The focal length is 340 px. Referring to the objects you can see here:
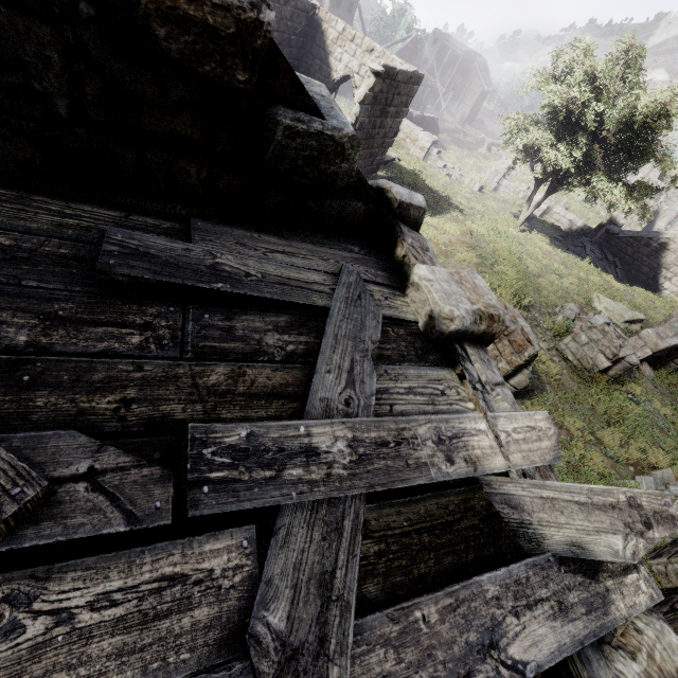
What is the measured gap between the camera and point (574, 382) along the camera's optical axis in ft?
31.6

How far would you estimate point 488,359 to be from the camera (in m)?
2.81

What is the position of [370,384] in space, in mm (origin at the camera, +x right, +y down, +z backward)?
(182, 263, -1979)

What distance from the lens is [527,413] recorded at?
8.14 feet

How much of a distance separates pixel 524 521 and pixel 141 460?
1.93m

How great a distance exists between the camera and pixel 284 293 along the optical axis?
7.15ft

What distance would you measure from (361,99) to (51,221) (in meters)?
12.2

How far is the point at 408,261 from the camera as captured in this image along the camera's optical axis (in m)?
2.91

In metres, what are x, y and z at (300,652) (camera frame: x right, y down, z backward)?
(-0.13, 1.05, -1.14)

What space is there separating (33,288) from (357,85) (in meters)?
17.5

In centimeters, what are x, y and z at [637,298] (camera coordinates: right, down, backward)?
(1791, -245, -2036)

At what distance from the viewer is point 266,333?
203 centimetres

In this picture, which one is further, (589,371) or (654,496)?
(589,371)

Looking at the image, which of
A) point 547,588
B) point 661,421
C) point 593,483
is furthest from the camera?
point 661,421

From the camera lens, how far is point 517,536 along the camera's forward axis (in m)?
1.82

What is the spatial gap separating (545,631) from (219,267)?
2483mm

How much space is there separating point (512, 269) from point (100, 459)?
1417cm

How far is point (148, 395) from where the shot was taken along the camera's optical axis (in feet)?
5.01

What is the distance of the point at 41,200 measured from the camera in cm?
199

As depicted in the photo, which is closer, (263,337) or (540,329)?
(263,337)

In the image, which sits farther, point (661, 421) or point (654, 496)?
point (661, 421)

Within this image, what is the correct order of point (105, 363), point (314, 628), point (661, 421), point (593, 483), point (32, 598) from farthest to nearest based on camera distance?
point (661, 421) > point (593, 483) > point (105, 363) > point (314, 628) > point (32, 598)

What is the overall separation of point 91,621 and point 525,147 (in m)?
24.5
